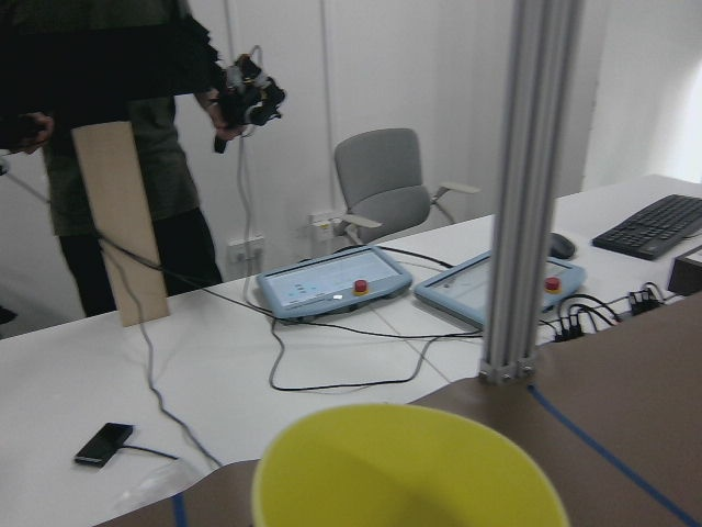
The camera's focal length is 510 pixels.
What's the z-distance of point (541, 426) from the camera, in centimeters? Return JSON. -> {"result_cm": 54.6}
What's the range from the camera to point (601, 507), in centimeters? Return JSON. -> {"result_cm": 45.3}
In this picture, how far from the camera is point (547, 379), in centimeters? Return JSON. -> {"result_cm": 61.5}
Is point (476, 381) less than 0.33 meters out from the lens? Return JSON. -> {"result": false}
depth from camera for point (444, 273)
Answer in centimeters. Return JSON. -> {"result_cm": 95.1}
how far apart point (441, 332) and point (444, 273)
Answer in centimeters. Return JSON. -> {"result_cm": 16.6}
